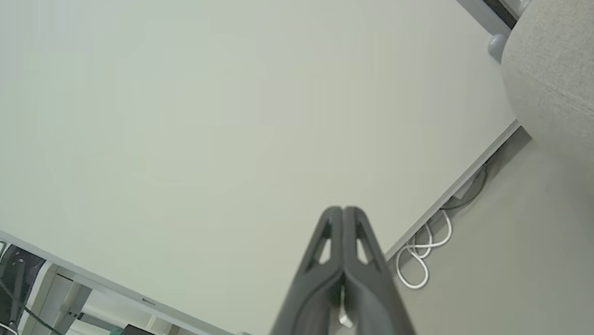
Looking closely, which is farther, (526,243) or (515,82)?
(526,243)

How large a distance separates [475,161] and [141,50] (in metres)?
0.697

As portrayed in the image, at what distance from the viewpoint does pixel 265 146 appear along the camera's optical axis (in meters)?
0.758

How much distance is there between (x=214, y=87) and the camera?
0.713 meters

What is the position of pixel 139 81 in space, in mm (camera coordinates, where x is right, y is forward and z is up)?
(-290, 716, 157)

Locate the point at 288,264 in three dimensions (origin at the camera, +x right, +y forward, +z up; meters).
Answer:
(-0.023, 0.884, -0.243)

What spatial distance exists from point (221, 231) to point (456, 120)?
22.85 inches

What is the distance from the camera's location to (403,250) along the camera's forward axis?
3.015ft

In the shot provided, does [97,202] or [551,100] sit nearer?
[551,100]

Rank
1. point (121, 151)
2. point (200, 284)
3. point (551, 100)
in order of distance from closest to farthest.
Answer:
point (551, 100), point (121, 151), point (200, 284)

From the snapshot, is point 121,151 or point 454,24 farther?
point 121,151

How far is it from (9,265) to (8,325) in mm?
264

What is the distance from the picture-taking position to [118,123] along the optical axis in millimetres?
753

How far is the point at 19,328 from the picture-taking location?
113.9 cm

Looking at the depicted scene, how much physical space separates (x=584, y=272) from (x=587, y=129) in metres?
0.370

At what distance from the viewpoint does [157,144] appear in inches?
30.26

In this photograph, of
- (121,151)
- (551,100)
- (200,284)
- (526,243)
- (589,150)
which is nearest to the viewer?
(589,150)

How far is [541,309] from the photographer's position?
0.510 meters

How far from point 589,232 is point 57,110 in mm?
984

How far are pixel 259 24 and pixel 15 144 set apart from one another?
551 millimetres

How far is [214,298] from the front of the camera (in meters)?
0.942

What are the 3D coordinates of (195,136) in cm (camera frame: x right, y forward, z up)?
(-20.2, 75.6, 6.0)

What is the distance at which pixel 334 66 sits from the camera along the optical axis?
2.243ft
